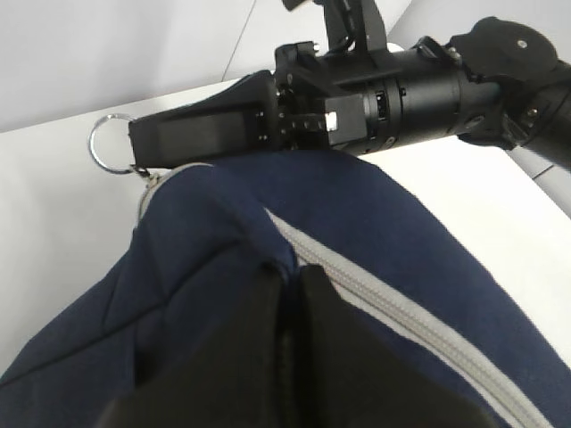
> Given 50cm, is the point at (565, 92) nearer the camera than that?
Yes.
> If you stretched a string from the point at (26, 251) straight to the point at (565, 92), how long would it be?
35.3cm.
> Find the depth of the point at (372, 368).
7.0cm.
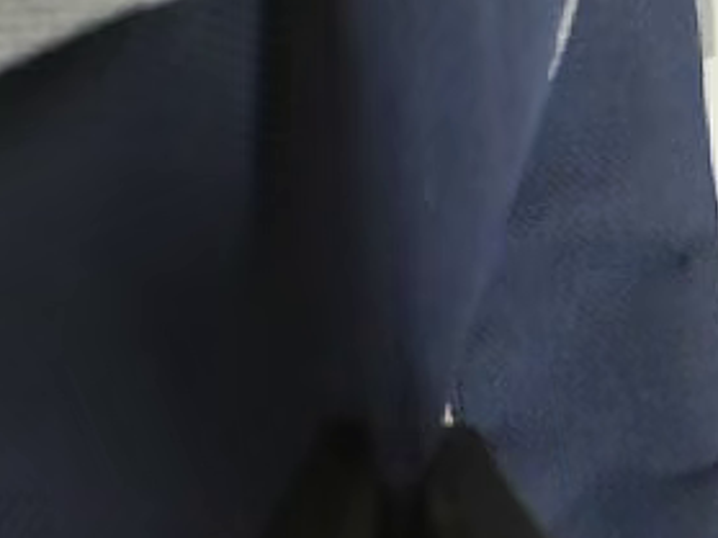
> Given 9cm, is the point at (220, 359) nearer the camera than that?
No.
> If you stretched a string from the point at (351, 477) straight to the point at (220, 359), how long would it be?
2.6cm.
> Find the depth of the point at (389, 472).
10.8cm.
